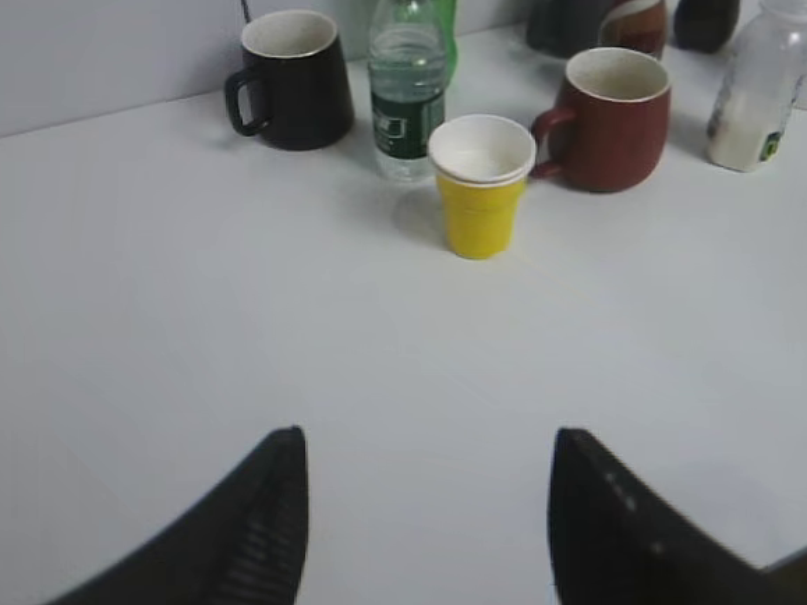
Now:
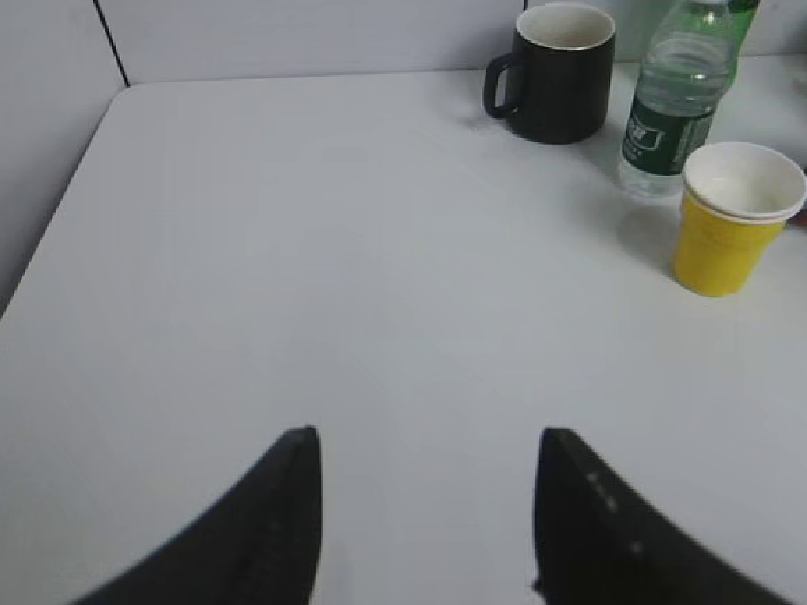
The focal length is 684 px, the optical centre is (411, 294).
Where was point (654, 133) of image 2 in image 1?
[397, 121]
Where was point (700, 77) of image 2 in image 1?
[421, 62]
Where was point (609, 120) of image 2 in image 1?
[358, 117]
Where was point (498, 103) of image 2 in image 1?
[246, 121]
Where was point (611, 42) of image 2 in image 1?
[337, 43]
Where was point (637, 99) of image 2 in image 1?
[374, 93]
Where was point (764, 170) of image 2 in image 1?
[496, 136]
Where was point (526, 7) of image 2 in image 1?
[248, 20]
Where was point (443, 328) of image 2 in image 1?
[246, 356]
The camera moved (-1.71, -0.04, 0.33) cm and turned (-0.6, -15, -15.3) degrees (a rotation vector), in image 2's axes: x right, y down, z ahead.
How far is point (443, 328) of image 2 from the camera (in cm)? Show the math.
Match in image 1: (246, 356)
Lens distortion: small
Corrected for the turn = (246, 356) rotated by (0.6, 15, 15.3) degrees = (417, 326)
Shift in x = 417 - 443 = -26 px
Pixels from centre = 417 - 411 = 6 px
Depth = (focal length * move right - pixels from centre * move ahead) / shift = (684 * (-1.71) - 6 * 0.33) / (-26) = (-1169.64 - 1.98) / (-26) = -1171.62 / (-26) = 45.1 cm
